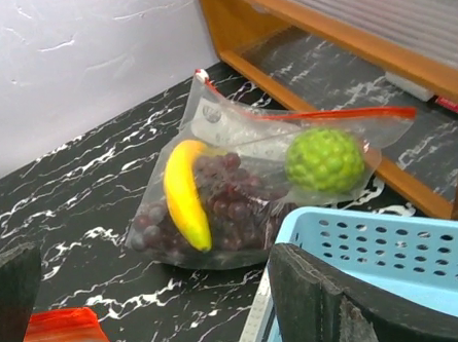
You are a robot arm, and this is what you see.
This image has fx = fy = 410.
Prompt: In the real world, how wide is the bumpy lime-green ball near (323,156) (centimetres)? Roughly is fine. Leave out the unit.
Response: 7

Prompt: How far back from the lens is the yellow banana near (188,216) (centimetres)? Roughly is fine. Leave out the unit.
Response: 40

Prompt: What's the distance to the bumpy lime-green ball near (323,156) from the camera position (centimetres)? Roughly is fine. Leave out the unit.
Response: 39

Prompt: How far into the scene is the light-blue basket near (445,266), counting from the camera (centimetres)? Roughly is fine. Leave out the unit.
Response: 32

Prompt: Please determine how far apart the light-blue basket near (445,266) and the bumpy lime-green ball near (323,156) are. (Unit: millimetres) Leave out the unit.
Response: 140

